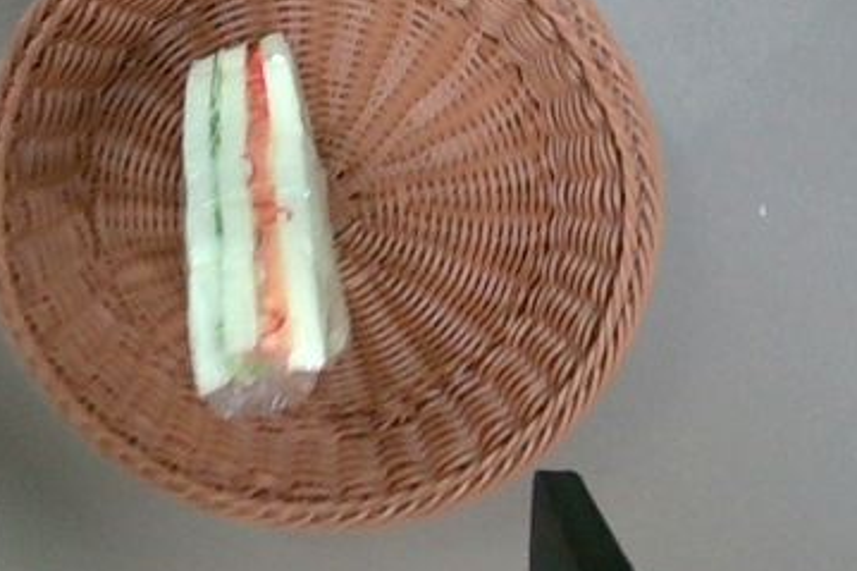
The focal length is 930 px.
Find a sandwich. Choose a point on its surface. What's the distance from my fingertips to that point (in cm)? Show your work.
Where the fingertips would meet: pixel (267, 483), depth ≈ 16.3 cm
Sandwich: pixel (261, 223), depth ≈ 35.3 cm
Forward = object depth - fingertip depth = 35.3 - 16.3 = 19.0 cm
Right of the fingertips ≈ -1.6 cm
Down from the fingertips ≈ -3.9 cm
Distance = √(forward² + right² + down²) = √(19.0² + (-1.6)² + (-3.9)²) = 19.5 cm
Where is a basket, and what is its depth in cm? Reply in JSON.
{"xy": [521, 151], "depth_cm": 42.4}
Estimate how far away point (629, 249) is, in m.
0.385
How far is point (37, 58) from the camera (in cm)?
38.2
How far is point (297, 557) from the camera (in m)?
0.498
